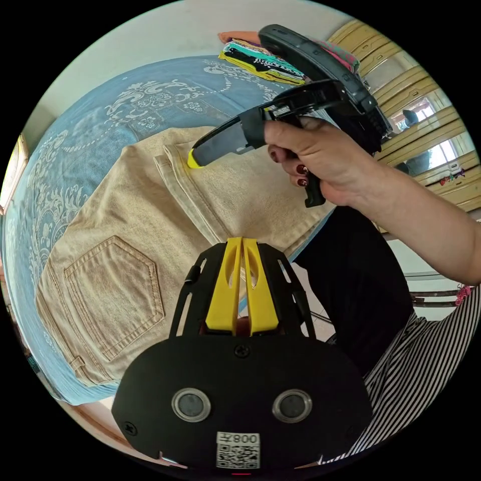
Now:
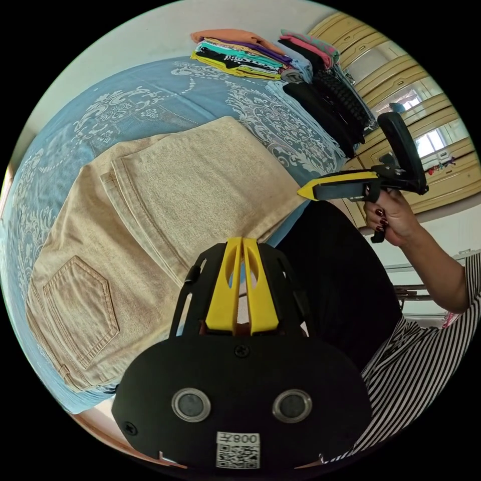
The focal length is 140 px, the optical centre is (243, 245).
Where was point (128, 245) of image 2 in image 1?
[184, 229]
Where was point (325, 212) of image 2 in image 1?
[353, 212]
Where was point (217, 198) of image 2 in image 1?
[269, 193]
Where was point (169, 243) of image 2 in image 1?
[228, 231]
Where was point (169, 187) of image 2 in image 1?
[226, 178]
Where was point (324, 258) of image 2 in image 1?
[353, 253]
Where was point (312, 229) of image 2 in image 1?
[342, 227]
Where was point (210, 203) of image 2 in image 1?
[263, 196]
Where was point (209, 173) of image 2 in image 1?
[261, 169]
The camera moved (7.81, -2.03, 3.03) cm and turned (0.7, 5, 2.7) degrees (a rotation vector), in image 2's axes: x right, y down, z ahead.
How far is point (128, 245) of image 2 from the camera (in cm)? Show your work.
Same point in image 1: (184, 229)
Lens distortion: too large to triangulate
Estimated depth ≈ 20.0 cm
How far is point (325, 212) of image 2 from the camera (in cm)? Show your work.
Same point in image 1: (353, 212)
Lens distortion: too large to triangulate
Estimated depth ≈ 36.5 cm
